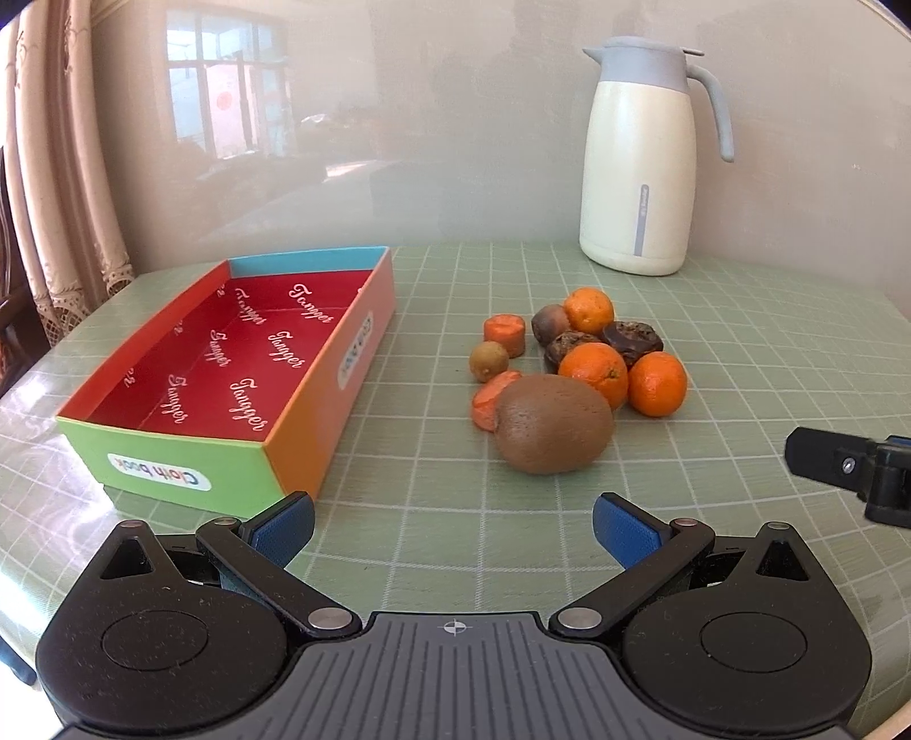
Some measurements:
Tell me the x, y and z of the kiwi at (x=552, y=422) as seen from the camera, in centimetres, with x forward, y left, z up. (19.7, -4.6, -1.4)
